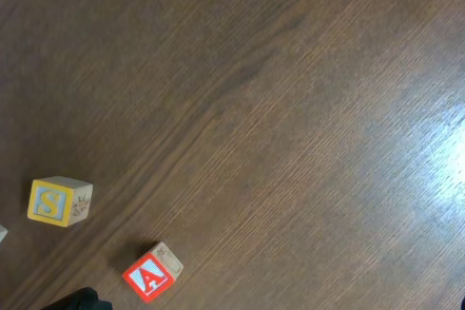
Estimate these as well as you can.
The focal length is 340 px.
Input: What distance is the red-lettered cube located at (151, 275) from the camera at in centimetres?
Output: 26.2 cm
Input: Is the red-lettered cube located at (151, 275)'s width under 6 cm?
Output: yes
